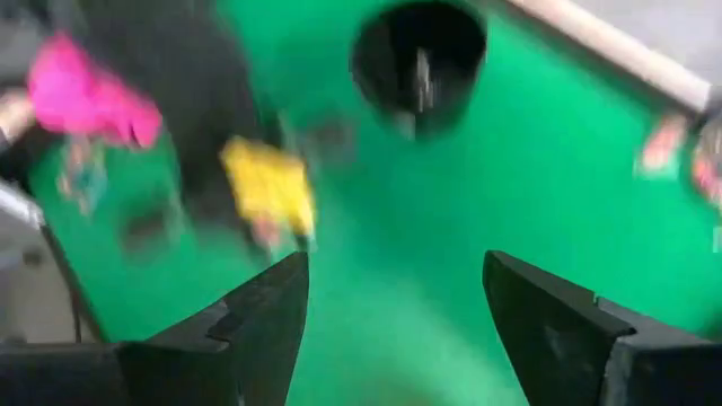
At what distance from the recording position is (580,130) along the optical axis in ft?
1.416

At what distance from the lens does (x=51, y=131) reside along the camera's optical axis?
648 millimetres

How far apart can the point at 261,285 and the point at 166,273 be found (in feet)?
1.729

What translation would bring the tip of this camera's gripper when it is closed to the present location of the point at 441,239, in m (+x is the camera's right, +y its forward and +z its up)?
(0.078, 0.332, -0.025)

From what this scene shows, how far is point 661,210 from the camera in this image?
390 millimetres

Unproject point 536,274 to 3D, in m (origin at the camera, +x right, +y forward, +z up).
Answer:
(0.041, 0.089, -0.017)

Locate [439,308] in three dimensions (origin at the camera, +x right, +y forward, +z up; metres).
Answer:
(0.082, 0.423, -0.121)

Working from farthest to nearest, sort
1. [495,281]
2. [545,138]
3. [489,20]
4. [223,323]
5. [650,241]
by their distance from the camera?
[489,20] → [545,138] → [650,241] → [495,281] → [223,323]

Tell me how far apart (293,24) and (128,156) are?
347 mm

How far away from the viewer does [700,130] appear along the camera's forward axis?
39.0 cm

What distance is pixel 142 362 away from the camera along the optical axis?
1.51 inches

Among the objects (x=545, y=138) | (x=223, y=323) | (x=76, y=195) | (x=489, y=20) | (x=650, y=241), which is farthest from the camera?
(x=76, y=195)

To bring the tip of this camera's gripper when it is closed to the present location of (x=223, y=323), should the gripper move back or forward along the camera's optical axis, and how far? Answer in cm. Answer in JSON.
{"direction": "back", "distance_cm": 4.5}

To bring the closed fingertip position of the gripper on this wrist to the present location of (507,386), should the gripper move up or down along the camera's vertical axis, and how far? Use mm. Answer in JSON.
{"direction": "down", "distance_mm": 175}

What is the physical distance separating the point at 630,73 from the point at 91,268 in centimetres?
79.0

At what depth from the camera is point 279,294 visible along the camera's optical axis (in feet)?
0.256

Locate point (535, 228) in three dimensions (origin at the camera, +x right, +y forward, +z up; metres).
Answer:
(0.191, 0.418, -0.028)

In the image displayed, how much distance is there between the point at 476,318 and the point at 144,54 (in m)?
0.386

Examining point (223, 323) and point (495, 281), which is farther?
point (495, 281)

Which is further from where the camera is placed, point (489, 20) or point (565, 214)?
point (489, 20)

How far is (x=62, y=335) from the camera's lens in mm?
540

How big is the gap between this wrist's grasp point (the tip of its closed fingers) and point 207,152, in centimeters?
16.0

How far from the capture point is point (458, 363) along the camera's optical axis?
0.404 meters

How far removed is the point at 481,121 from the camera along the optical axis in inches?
18.30

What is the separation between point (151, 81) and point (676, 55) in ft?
1.761

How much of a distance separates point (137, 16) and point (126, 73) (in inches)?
0.97

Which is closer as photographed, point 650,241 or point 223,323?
point 223,323
